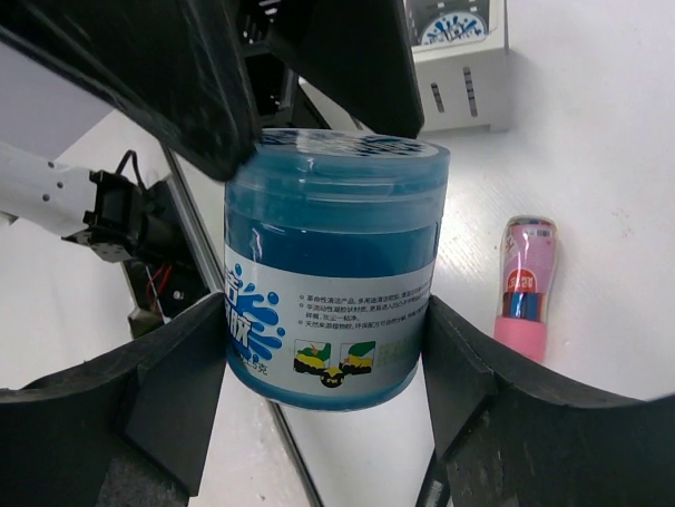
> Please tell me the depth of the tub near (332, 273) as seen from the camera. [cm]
10.4
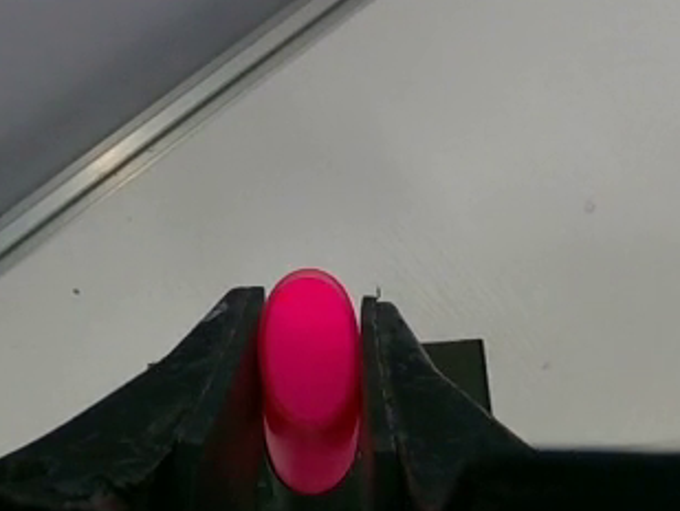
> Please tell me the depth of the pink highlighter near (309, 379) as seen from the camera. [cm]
10.7
